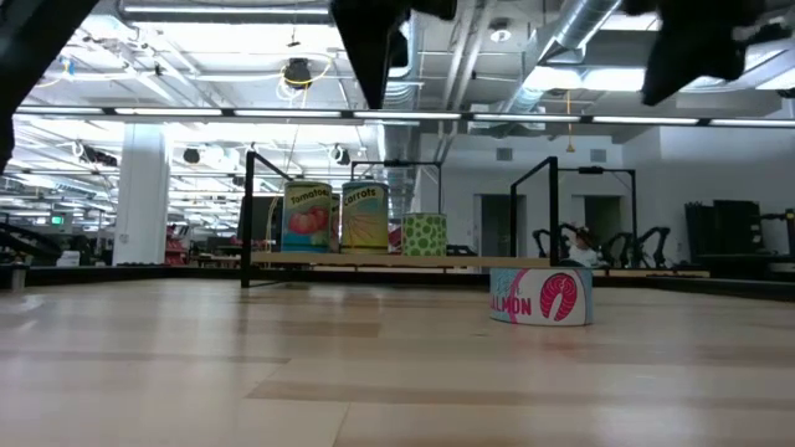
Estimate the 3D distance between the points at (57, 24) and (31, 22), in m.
0.021
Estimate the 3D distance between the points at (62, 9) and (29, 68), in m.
0.065
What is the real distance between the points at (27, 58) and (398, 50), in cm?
34.5
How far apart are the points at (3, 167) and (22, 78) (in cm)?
9.0
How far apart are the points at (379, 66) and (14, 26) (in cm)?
32.9
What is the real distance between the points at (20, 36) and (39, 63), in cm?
3.0
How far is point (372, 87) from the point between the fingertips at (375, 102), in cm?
1.5
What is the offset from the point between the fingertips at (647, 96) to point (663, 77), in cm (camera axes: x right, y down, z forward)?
0.0, -0.9, -2.1
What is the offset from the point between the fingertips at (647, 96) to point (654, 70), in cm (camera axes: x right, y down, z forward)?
-0.5, -1.7, -1.6
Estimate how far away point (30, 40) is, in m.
0.370
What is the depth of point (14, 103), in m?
0.390
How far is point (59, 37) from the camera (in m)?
0.389
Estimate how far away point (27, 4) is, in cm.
36.2
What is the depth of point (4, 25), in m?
0.361
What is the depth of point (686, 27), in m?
0.323
